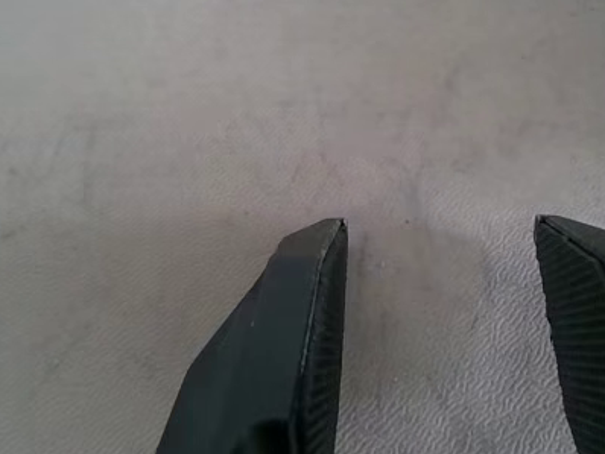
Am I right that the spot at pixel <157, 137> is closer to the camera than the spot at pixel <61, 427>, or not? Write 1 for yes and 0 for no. 0
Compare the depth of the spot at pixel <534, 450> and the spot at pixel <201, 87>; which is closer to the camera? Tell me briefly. Should be the spot at pixel <534, 450>.
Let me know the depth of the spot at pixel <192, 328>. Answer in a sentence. It's 0.100 m away.
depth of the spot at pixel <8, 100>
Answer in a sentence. I'd say 0.125 m.
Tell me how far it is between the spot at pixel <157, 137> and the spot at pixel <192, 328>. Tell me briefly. 0.040 m or so.
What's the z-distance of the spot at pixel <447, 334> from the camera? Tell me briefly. 0.095 m or so.
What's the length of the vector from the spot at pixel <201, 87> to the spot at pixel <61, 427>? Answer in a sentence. My estimate is 0.066 m.
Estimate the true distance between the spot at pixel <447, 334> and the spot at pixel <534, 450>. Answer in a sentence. I get 0.021 m.
